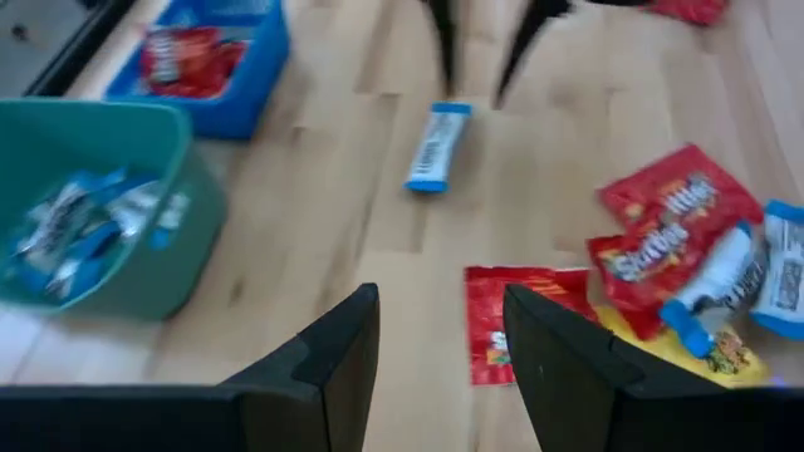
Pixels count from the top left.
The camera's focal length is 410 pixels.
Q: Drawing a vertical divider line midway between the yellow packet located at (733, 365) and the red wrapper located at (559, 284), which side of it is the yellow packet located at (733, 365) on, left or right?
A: right
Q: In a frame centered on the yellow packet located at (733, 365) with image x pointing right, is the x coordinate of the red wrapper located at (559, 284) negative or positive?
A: negative
